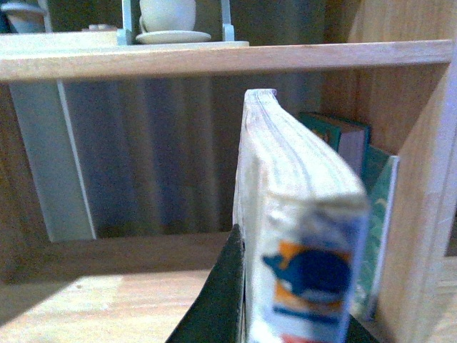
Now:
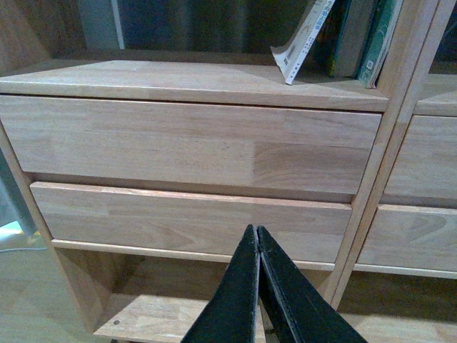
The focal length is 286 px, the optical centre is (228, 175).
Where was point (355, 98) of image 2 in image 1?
out of view
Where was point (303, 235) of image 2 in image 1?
out of view
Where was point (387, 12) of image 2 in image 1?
[368, 253]
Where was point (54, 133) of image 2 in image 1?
out of view
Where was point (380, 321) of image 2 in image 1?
out of view
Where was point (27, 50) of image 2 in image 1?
out of view
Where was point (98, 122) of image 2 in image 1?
out of view
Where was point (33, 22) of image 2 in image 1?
out of view
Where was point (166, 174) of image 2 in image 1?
out of view
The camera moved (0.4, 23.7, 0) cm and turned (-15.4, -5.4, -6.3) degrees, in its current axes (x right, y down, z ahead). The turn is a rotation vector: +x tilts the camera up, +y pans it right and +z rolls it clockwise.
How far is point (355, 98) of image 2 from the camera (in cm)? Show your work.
In image 1: out of view, so can't triangulate
Depth: about 37.0 cm
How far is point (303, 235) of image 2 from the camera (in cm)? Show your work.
In image 1: out of view, so can't triangulate
Depth: about 50.4 cm
